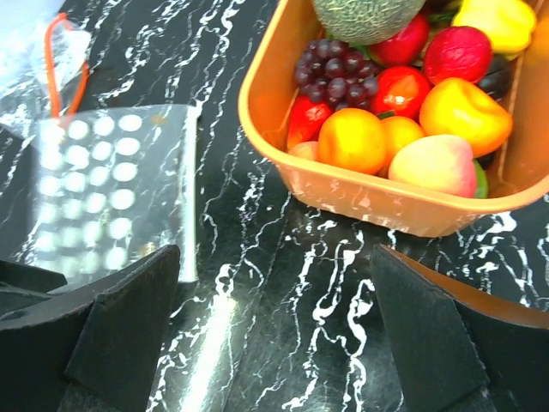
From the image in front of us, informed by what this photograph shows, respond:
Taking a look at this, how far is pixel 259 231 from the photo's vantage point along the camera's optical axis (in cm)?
44.5

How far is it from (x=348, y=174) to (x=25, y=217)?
516mm

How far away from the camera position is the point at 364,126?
0.31m

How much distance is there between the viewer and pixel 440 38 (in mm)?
353

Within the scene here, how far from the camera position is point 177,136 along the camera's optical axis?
51.9 cm

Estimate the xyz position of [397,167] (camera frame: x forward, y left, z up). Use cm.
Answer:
(30.3, -10.8, 3.8)

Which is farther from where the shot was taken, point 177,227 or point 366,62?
point 177,227

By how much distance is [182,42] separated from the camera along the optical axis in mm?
586

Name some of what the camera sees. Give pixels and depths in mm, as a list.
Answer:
- peach fruit (431,165): 282 mm
- orange fruit (352,140): 313 mm

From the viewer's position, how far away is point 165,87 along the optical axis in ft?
1.83

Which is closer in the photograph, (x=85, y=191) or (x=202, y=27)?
(x=85, y=191)

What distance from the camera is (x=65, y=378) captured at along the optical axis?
0.231 ft

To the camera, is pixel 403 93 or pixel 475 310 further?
pixel 403 93

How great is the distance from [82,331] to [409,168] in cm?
27.6

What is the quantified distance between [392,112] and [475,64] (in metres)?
0.09

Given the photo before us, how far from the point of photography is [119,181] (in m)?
0.51

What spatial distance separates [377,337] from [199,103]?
424mm

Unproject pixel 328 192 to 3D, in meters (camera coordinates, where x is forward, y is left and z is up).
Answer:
(0.332, -0.050, 0.017)
